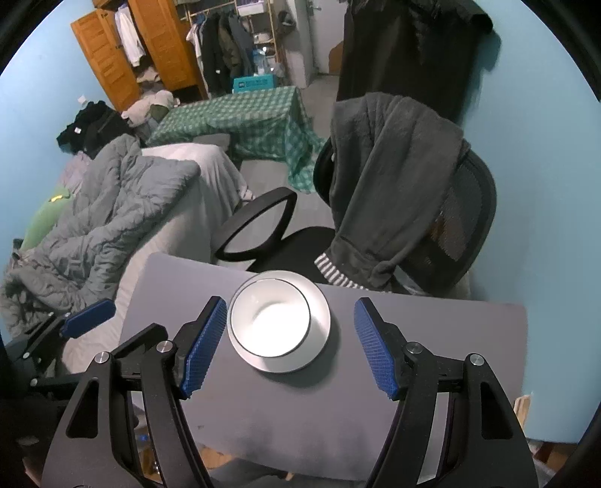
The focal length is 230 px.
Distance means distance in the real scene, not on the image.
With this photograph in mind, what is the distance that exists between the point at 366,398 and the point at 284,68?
2286 mm

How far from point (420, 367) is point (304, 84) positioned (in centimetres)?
257.6

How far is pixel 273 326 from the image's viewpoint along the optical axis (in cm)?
29.8

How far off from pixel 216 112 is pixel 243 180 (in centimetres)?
57.7

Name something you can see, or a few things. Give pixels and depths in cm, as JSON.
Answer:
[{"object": "plate", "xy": [319, 333], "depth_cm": 33.9}, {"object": "bowls", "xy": [270, 319], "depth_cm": 30.5}]

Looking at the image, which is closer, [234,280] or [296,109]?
[234,280]

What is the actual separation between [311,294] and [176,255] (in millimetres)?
745

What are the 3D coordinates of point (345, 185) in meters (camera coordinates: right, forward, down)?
(0.131, 0.535, -0.140)

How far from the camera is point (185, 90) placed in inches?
68.58

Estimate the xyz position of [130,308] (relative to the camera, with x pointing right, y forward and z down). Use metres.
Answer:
(-0.386, 0.447, 0.156)

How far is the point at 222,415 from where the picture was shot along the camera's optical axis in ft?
1.082

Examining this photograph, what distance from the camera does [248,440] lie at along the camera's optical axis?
0.303 metres

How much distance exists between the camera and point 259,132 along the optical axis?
137.6 cm

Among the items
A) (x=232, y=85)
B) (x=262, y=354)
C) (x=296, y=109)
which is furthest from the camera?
(x=232, y=85)

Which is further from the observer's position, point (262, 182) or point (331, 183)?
point (262, 182)

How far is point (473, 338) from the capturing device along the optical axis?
12.71 inches

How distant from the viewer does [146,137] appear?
1.478m

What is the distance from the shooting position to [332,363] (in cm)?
35.8
